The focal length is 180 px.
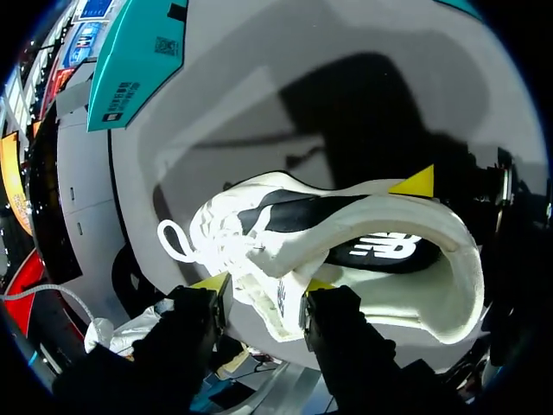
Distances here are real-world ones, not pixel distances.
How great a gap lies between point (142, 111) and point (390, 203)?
51.0 centimetres

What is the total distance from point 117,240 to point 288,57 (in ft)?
8.482

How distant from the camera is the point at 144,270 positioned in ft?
2.128

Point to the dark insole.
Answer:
(380, 251)

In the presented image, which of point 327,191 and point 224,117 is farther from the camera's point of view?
point 224,117

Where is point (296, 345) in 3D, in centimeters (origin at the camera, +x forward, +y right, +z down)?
(26.6, 5.2, 26.1)

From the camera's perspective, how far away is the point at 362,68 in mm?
117

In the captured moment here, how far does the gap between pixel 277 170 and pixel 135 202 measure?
1.695ft

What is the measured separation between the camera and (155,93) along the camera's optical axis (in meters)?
0.284

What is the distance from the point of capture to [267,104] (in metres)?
0.177

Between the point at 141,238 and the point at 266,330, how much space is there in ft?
1.707

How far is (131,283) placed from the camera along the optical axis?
1819 millimetres

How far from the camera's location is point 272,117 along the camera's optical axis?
17.9cm

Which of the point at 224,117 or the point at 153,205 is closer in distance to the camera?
the point at 224,117

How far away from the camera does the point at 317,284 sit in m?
0.096

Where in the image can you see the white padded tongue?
[276,303]

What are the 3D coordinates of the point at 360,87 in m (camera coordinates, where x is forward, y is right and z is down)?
(0.126, 0.083, -0.108)

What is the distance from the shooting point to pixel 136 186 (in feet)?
1.408

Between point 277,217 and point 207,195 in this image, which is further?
point 207,195
